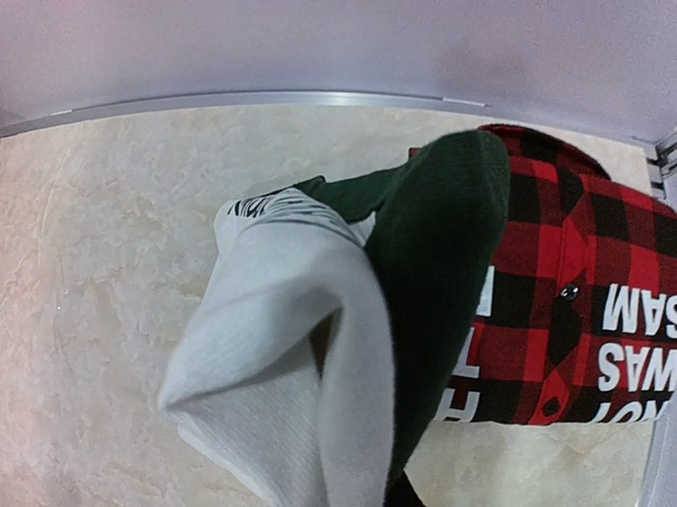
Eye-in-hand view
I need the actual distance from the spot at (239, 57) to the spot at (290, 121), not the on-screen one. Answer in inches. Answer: 3.1in
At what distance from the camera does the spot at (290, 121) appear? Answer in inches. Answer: 12.6in
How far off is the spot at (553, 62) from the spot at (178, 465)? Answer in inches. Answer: 18.8in
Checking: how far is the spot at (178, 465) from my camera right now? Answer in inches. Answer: 10.3in
